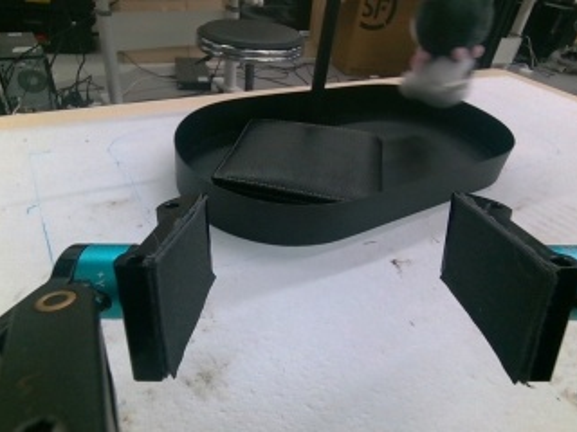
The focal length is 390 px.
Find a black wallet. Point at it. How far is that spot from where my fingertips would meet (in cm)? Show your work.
Where the fingertips would meet: pixel (327, 242), depth ≈ 11.4 cm
Black wallet: pixel (303, 161), depth ≈ 28.6 cm
Forward = object depth - fingertip depth = 28.6 - 11.4 = 17.2 cm
Right of the fingertips ≈ -0.3 cm
Down from the fingertips ≈ -4.8 cm
Straight-line distance = √(forward² + right² + down²) = √(17.2² + (-0.3)² + (-4.8)²) = 17.9 cm
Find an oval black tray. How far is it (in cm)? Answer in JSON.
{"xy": [336, 224], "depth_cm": 23.4}
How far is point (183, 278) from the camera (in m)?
0.086
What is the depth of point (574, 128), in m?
0.460
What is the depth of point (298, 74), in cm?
253.1
